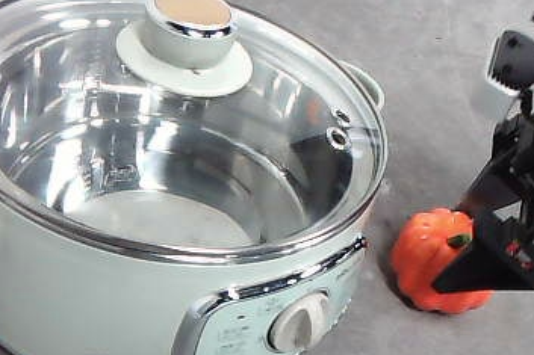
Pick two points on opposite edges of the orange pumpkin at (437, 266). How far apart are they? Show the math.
Real size: about 7.8 cm
Opposite edges: (423, 213), (451, 314)
Size in pixels = sqrt((451 - 423)^2 + (314 - 213)^2) = 105 px
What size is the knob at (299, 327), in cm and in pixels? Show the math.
Real size: about 3.8 cm
Opposite edges: (276, 350), (328, 299)
Size in pixels = sqrt((328 - 276)^2 + (350 - 299)^2) = 73 px
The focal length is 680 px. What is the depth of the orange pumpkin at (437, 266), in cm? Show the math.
Depth = focal length * real size / size in pixels = 680 * 7.8 / 105 = 50.5 cm
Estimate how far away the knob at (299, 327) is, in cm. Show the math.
Depth = focal length * real size / size in pixels = 680 * 3.8 / 73 = 35.4 cm
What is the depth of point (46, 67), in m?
0.413
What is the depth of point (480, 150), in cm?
68.9
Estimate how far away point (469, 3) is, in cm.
95.8
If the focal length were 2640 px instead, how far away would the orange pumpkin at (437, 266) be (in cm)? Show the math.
Depth = focal length * real size / size in pixels = 2640 * 7.8 / 105 = 196.1 cm
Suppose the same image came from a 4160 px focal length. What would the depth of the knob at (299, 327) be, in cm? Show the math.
Depth = focal length * real size / size in pixels = 4160 * 3.8 / 73 = 216.5 cm
